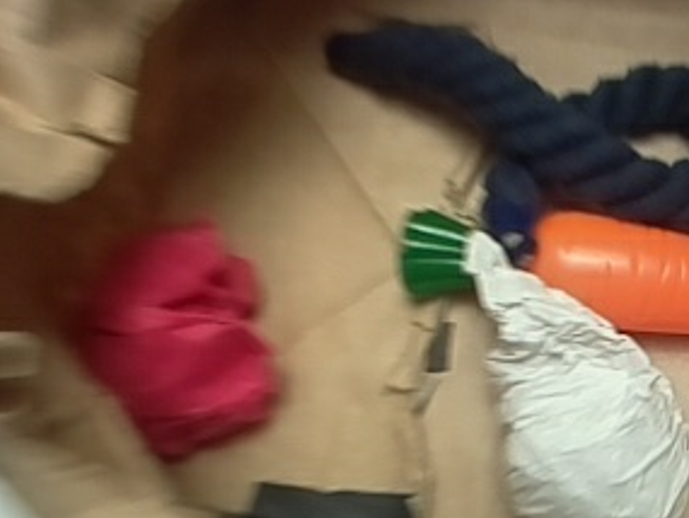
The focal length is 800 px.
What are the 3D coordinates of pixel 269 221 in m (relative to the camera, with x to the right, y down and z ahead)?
(-0.022, -0.011, 0.238)

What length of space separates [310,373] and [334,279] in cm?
2.8

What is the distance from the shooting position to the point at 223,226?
9.45 inches

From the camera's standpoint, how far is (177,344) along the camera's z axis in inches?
7.60

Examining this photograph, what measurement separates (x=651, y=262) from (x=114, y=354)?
0.442 ft

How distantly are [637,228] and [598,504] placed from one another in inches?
2.99

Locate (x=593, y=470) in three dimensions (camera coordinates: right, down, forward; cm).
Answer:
(5.4, 4.6, 16.7)

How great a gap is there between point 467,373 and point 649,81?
0.318 ft

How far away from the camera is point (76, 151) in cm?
15.4

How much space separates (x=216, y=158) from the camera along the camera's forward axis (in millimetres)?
246

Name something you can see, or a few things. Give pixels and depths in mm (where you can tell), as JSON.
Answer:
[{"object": "brown paper basin", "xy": [13, 71], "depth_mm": 155}, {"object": "white paper", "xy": [588, 419], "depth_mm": 169}, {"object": "dark blue rope", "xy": [571, 131]}]

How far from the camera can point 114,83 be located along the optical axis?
6.42 inches

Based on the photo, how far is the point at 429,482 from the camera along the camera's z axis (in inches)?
8.25

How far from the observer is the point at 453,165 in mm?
231

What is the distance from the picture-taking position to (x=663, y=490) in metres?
0.168
